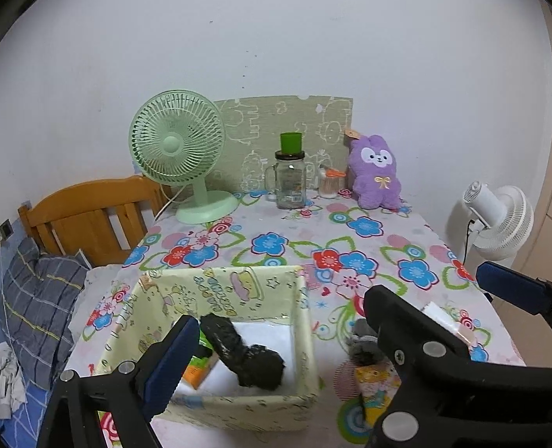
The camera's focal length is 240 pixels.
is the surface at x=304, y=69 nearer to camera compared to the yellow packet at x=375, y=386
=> No.
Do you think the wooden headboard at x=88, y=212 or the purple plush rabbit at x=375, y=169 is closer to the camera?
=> The purple plush rabbit.
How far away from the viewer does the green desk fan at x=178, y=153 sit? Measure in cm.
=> About 44.7 cm.
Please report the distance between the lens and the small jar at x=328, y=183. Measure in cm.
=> About 63.4 cm.
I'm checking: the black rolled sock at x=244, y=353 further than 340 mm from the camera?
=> No.
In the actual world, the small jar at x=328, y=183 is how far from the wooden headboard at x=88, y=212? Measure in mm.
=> About 865 mm.
